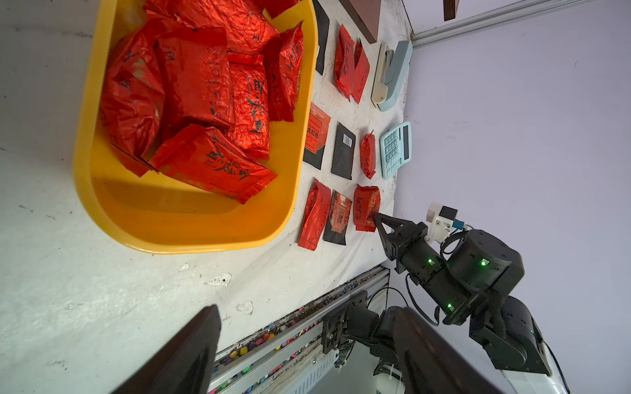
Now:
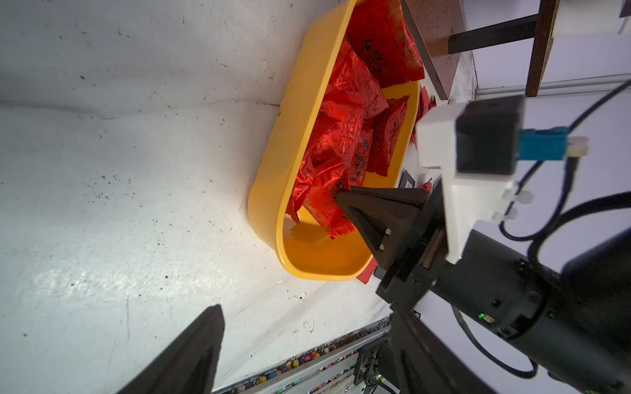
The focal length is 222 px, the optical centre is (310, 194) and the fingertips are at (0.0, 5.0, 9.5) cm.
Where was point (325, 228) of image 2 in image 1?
[228, 196]
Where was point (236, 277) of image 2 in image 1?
[103, 273]
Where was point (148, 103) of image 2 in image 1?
out of view
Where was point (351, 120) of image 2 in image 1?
[211, 60]
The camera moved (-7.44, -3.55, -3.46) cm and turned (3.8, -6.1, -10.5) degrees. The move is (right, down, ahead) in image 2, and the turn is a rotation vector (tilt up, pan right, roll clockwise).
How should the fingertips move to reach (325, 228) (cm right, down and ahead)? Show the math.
Match in image 1: (228, 196)
Lens distortion: small
Without the rotation = (228, 196) rotated by (-3.8, 6.1, 10.5) degrees = (253, 198)
Parallax in x = 253 - 325 = -72 px
Pixels from centre = 253 - 310 = -57 px
Depth = (focal length × move right - pixels from centre × move ahead) / parallax = (222 × (-7.44) - (-57) × (-3.46)) / (-72) = (-1651.68 - 197.22) / (-72) = -1848.9 / (-72) = 25.7 cm
Right of the camera ≈ 1.8 cm
Down from the camera ≈ 3.7 cm
Offset = (right, down, depth) - fingertips = (1.8, 3.7, 25.7) - (0.0, 5.0, 9.5) = (1.8, -1.3, 16.2) cm
Between the fingers? no
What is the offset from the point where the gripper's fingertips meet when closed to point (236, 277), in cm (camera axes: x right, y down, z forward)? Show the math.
Match in image 1: (103, 273)
Lens distortion: small
Without the rotation = (103, 273) rotated by (-3.8, 6.1, 10.5) degrees = (129, 247)
Parallax in x = 129 - 236 = -107 px
Pixels from centre = 129 - 310 = -181 px
Depth = (focal length × move right - pixels from centre × move ahead) / parallax = (222 × (-7.44) - (-181) × (-3.46)) / (-107) = (-1651.68 - 626.26) / (-107) = -2277.94 / (-107) = 21.3 cm
Right of the camera ≈ -7.0 cm
Down from the camera ≈ 7.5 cm
Offset = (right, down, depth) - fingertips = (-7.0, 7.5, 21.3) - (0.0, 5.0, 9.5) = (-7.0, 2.5, 11.8) cm
Between the fingers? no
